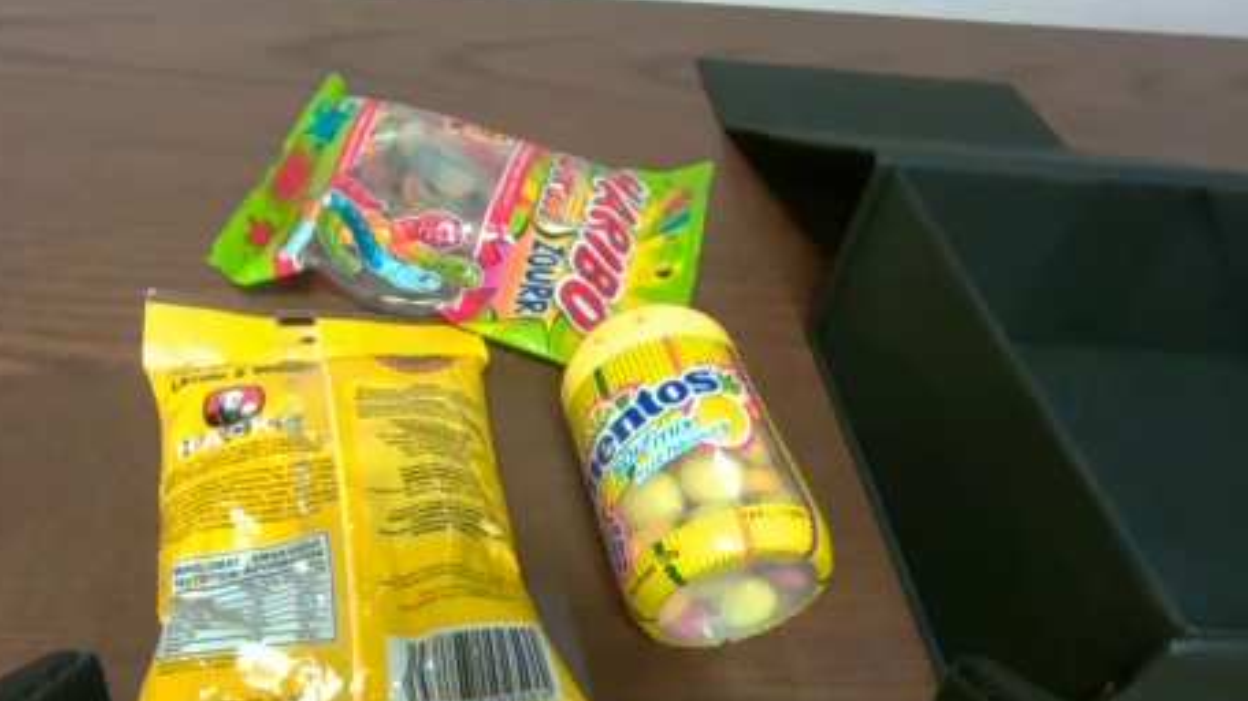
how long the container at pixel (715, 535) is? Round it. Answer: about 10 centimetres
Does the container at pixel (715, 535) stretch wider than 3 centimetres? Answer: yes
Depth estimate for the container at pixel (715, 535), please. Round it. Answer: about 22 centimetres
